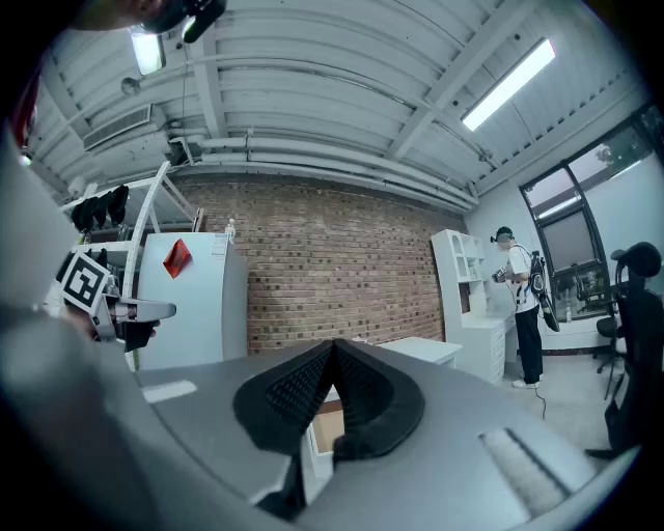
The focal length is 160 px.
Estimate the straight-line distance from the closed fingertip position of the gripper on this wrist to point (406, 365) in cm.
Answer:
5.8

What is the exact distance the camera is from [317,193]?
159.6 cm

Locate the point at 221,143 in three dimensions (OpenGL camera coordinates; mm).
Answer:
(-987, 1054, -988)

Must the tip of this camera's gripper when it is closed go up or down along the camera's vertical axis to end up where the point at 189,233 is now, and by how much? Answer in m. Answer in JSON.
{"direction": "up", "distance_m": 0.202}

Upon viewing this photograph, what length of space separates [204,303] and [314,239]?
104.8 centimetres

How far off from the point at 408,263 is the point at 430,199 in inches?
47.40

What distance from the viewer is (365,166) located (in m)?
1.54

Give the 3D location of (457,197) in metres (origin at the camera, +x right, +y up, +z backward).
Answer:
(1.892, 1.025, -1.945)

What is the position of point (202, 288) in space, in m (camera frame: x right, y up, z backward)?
(-0.598, -0.114, -0.585)

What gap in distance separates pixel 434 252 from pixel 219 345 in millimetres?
2302

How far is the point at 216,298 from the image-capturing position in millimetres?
597

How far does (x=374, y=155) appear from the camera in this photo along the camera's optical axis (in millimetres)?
1709

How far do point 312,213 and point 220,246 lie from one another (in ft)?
3.33

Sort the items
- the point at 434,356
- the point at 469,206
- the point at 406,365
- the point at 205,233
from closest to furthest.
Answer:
1. the point at 406,365
2. the point at 205,233
3. the point at 434,356
4. the point at 469,206

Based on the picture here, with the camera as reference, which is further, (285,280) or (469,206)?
(469,206)

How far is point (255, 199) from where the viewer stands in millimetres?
1391

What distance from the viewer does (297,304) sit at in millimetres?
1265

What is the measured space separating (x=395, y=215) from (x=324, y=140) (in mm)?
1227

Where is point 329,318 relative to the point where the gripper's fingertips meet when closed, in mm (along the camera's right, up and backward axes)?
(-35, -422, -1199)

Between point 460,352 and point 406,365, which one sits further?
point 460,352

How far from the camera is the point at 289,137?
1423 millimetres

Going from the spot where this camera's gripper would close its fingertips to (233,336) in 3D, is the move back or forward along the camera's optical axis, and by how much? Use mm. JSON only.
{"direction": "forward", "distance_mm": 627}

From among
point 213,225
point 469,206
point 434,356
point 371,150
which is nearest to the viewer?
point 434,356

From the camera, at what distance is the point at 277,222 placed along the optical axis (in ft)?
4.57

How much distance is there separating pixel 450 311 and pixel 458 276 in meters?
0.41

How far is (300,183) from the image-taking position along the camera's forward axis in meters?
1.57

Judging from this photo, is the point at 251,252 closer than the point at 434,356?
No
